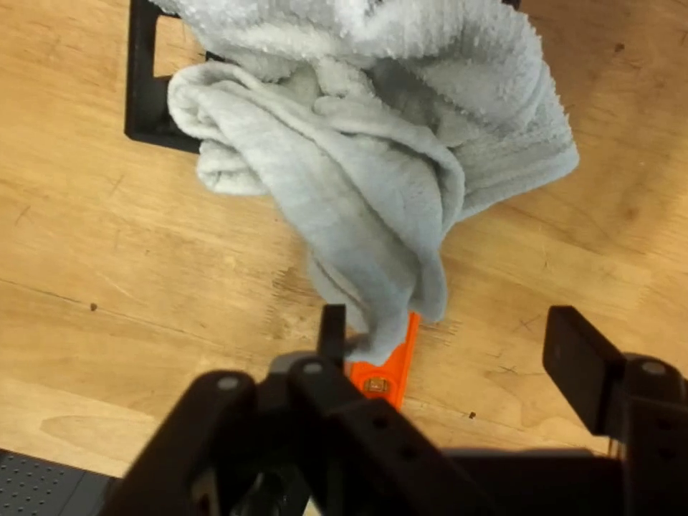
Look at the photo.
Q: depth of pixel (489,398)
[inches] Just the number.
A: 15.8
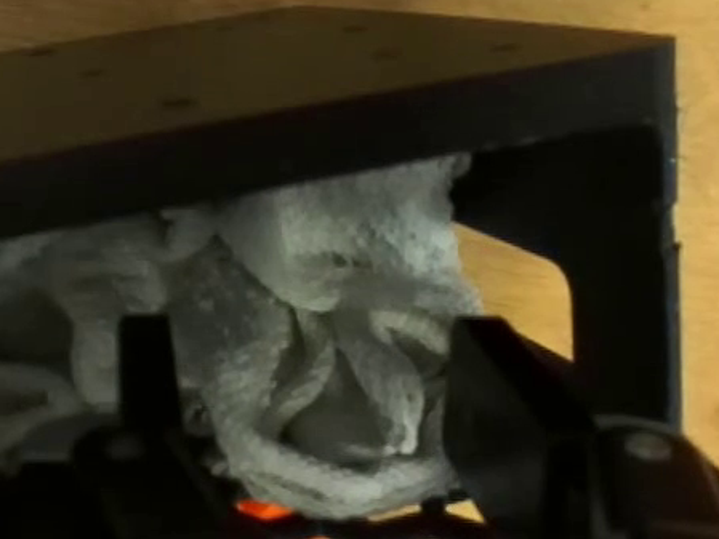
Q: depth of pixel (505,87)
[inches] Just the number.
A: 6.0
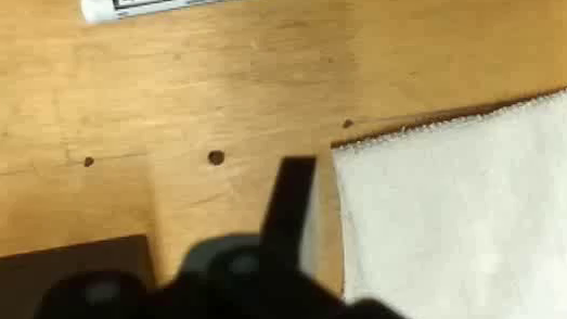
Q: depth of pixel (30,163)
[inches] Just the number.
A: 18.2
